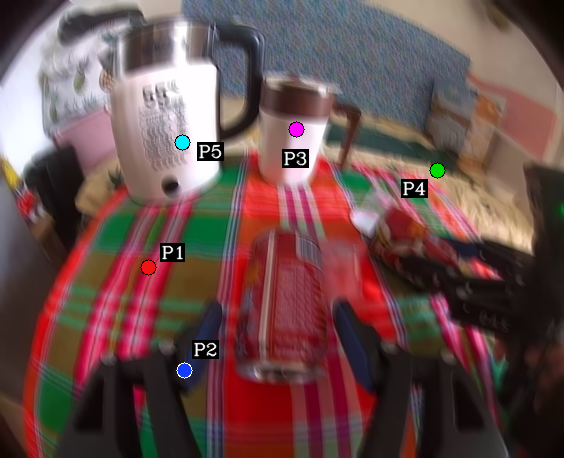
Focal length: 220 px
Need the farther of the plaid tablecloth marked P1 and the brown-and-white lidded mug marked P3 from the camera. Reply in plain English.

Checking the plaid tablecloth marked P1 against the brown-and-white lidded mug marked P3, the farther from the camera turns out to be the brown-and-white lidded mug.

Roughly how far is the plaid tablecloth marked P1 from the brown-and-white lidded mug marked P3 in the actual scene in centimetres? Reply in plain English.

The estimated distance from the brown-and-white lidded mug marked P3 to the plaid tablecloth marked P1 is 20.0 cm.

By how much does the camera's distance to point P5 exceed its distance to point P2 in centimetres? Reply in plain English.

The distance from the camera to point P5 minus the distance to point P2 comes out to 13.4 cm.

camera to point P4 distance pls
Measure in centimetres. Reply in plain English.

The range from the camera to point P4 is 66.7 cm.

